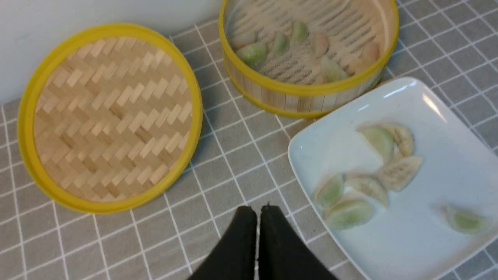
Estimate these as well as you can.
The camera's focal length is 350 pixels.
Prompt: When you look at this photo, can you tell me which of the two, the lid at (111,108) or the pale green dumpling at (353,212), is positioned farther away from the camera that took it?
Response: lid

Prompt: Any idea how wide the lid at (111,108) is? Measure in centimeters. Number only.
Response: 25.9

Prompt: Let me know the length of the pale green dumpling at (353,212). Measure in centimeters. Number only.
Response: 6.3

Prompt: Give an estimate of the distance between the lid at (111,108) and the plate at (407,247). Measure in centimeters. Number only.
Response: 43.5

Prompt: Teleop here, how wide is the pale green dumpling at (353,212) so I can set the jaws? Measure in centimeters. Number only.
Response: 3.3

